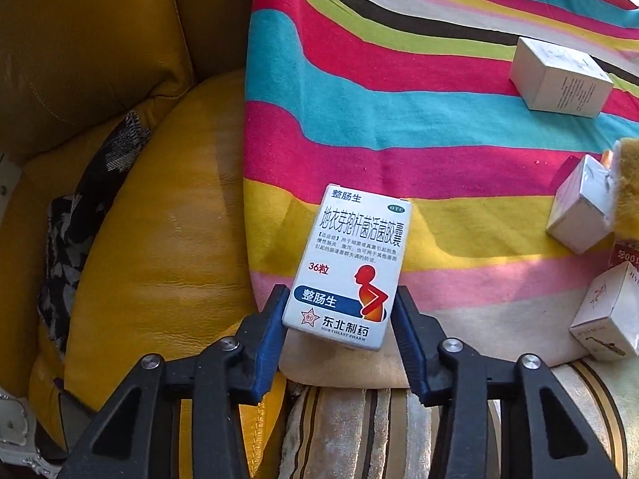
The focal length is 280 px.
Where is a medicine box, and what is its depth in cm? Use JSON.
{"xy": [351, 264], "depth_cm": 10.6}
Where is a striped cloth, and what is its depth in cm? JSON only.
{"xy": [389, 98], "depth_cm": 20.6}
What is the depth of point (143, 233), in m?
0.150
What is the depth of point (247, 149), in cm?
13.7
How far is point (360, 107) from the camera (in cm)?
19.7
